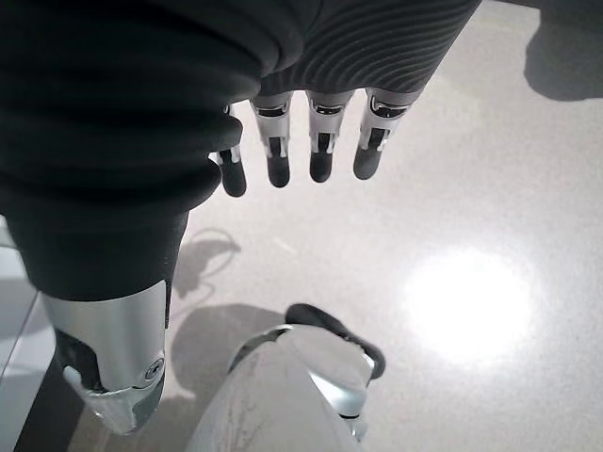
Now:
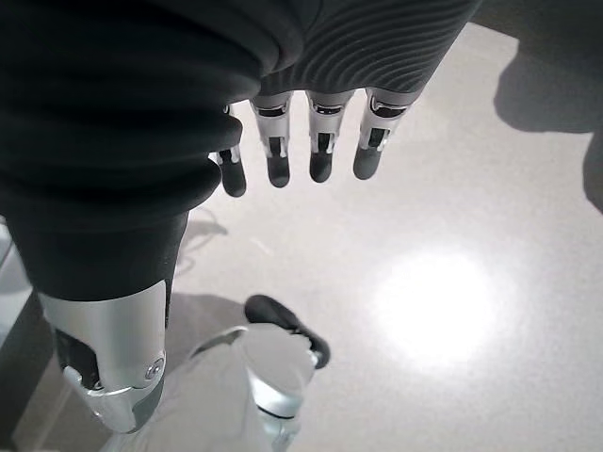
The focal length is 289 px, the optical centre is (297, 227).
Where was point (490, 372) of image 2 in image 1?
[566, 365]
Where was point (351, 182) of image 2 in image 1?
[383, 175]
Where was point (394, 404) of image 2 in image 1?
[463, 411]
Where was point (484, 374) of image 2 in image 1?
[560, 368]
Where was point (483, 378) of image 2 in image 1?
[560, 372]
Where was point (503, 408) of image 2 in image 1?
[586, 403]
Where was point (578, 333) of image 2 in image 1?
out of view
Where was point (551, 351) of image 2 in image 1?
out of view
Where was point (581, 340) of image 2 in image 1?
out of view
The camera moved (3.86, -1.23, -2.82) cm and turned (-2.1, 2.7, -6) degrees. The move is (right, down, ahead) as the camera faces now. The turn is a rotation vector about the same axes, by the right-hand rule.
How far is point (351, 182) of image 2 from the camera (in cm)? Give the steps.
In image 1: (383, 175)
Lens distortion: small
With the camera's turn undone = (383, 175) rotated by (2.1, -2.7, 6) degrees = (374, 173)
Shift in x = 374 - 351 = 23 px
Pixels from centre = 374 - 297 = 77 px
Depth = (focal length * move right - pixels from centre * move ahead) / shift = (289 * 3.86 - 77 * (-2.82)) / 23 = (1115.54 - (-217.14)) / 23 = 1332.68 / 23 = 57.9 cm
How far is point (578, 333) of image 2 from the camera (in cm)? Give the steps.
In image 1: out of view, so can't triangulate
Depth ≈ 49.9 cm
